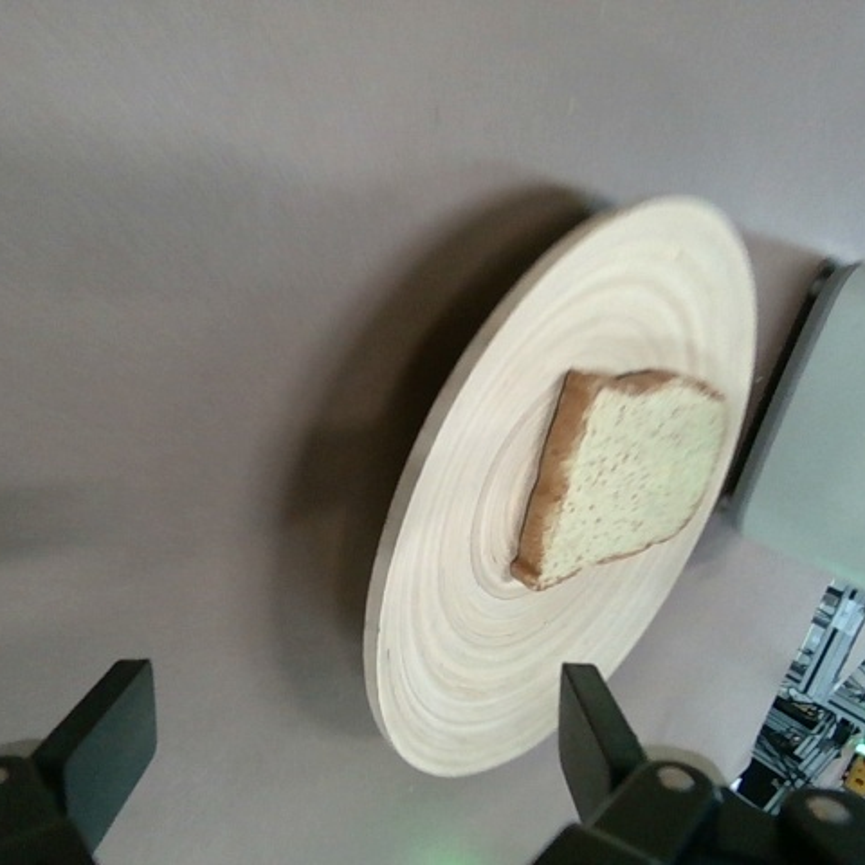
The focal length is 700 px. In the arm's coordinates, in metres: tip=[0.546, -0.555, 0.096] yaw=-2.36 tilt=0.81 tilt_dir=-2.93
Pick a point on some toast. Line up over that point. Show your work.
Toast: pixel (628, 473)
Spot straight below the gripper: (171, 530)
Error right in the picture ≈ 0.234 m
Error up in the picture ≈ -0.062 m (measured in the arm's xy plane; from this camera angle, the point appears above the landing spot)
Picture right, in the arm's axes = (cos(yaw), sin(yaw)) = (cos(-2.36), sin(-2.36)) = (-0.710, -0.704)
Picture up, in the arm's axes = (-sin(yaw), cos(yaw)) = (0.704, -0.710)
Move = error right * picture right + error up * picture up = 0.234 * (-0.710, -0.704) + (-0.062) * (0.704, -0.710) = (-0.210, -0.121) m
Goal = tip + move = (0.546, -0.555) + (-0.210, -0.121) = (0.336, -0.676) m
Length of the move = sqrt((-0.210)^2 + (-0.121)^2) = 0.242 m
Lined up before moving (within 0.02 m)? 0.242 >= 0.02, so no
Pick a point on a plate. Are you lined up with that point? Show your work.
Plate: pixel (541, 665)
Spot straight below the gripper: (171, 530)
Error right in the picture ≈ 0.187 m
Error up in the picture ≈ -0.177 m
Picture right, in the arm's axes = (cos(yaw), sin(yaw)) = (cos(-2.36), sin(-2.36)) = (-0.710, -0.704)
Picture up, in the arm's axes = (-sin(yaw), cos(yaw)) = (0.704, -0.710)
Move = error right * picture right + error up * picture up = 0.187 * (-0.710, -0.704) + (-0.177) * (0.704, -0.710) = (-0.257, -0.006) m
Goal = tip + move = (0.546, -0.555) + (-0.257, -0.006) = (0.289, -0.561) m
Length of the move = sqrt((-0.257)^2 + (-0.006)^2) = 0.257 m
Lined up (within 0.02 m)? 0.257 >= 0.02, so no
